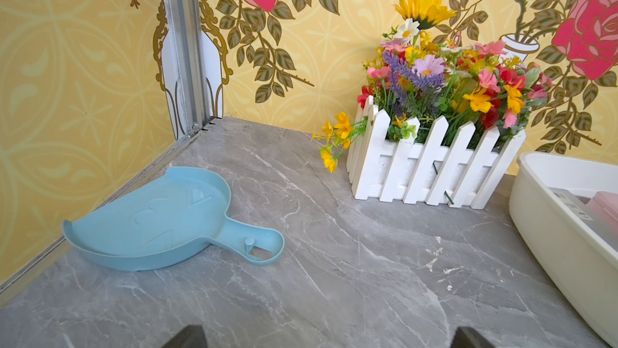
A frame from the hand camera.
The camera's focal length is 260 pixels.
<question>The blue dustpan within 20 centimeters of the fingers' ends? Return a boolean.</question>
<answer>false</answer>
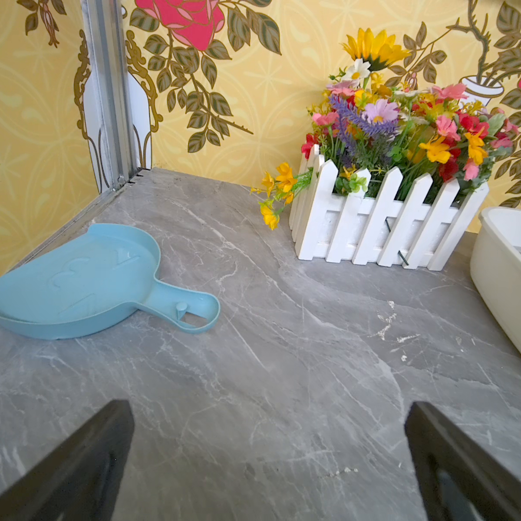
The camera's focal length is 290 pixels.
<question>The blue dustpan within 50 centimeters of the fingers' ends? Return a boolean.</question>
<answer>true</answer>
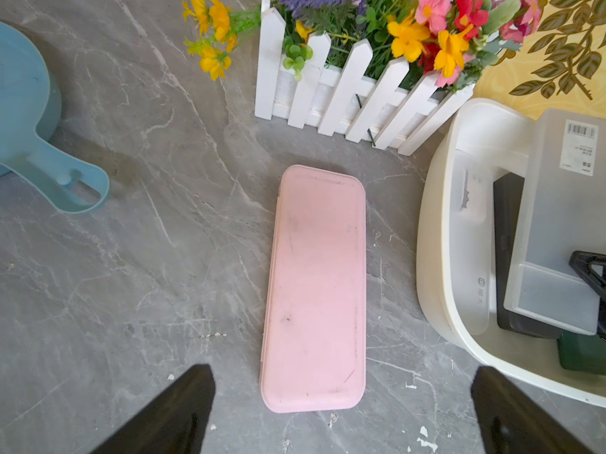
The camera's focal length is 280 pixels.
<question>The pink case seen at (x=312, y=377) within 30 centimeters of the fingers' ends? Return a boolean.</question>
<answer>true</answer>
